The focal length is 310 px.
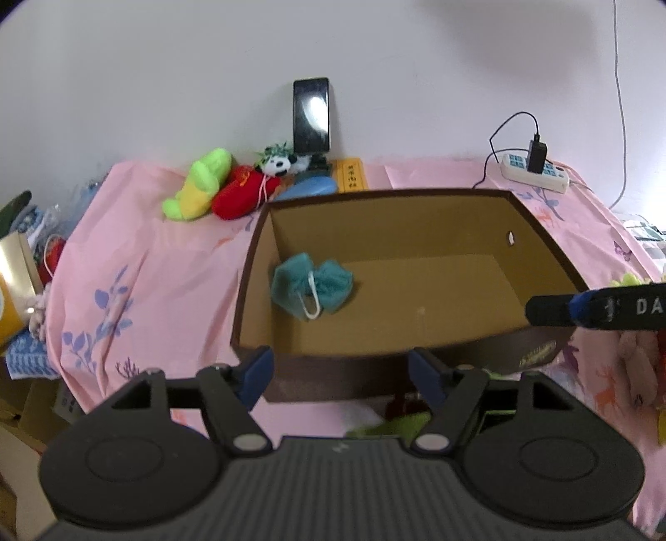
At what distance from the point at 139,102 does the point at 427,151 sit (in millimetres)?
697

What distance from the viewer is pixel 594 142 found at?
0.59 meters

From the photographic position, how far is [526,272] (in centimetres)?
34.1

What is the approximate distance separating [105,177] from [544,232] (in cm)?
96.7

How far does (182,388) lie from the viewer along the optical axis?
8.4cm

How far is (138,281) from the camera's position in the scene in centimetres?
44.3

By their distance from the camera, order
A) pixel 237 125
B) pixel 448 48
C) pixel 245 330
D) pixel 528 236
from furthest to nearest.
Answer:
1. pixel 237 125
2. pixel 448 48
3. pixel 528 236
4. pixel 245 330

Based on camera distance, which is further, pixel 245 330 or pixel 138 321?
pixel 138 321

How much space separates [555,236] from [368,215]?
13.77 inches

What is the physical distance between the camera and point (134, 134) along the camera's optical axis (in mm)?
571

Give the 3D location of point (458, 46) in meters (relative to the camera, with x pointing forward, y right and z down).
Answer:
(0.475, 0.239, -0.476)

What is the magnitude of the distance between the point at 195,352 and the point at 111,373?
0.15 metres

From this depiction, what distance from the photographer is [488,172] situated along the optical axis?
62.7 centimetres

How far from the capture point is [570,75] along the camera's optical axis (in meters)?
0.48

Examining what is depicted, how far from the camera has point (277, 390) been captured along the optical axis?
0.859ft

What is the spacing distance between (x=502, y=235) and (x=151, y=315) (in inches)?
20.52

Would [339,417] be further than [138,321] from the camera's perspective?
No

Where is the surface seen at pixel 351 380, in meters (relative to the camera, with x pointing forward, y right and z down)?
(0.237, 0.007, 0.082)

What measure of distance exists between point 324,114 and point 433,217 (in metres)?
0.34

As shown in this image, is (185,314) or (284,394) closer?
(284,394)

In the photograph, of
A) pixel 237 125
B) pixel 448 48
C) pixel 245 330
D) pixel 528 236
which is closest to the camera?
pixel 245 330

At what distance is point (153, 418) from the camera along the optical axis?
2.38 inches

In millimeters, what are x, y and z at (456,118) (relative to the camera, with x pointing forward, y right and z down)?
(598, 253, -356)
